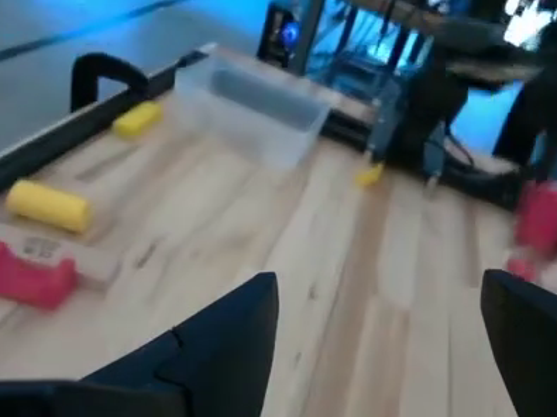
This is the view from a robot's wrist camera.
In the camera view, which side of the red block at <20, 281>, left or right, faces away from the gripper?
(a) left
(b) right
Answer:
a
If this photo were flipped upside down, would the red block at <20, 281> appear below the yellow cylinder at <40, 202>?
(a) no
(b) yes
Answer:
a
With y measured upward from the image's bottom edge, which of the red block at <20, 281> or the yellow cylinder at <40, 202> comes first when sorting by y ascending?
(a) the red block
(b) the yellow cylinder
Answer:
a
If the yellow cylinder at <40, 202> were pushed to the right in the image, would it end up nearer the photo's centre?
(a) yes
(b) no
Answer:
a
